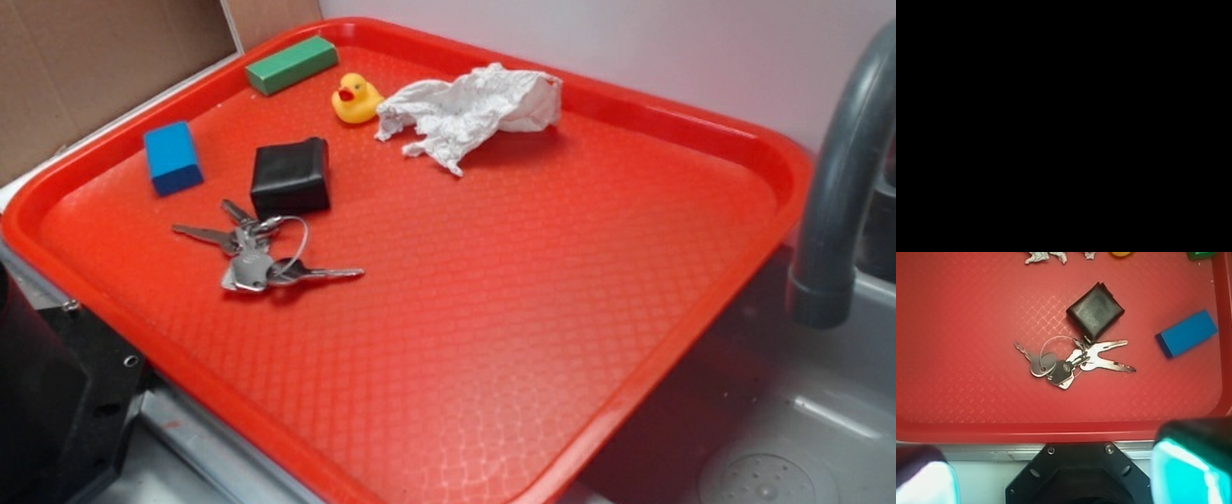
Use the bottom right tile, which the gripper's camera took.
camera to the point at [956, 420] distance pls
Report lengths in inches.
11.6
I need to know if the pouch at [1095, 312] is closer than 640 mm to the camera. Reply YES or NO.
YES.
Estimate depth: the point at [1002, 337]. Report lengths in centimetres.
29.8
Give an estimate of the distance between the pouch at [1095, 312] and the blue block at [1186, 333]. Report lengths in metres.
0.102
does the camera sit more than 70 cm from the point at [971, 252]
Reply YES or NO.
NO.
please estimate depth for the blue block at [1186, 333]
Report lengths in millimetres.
290
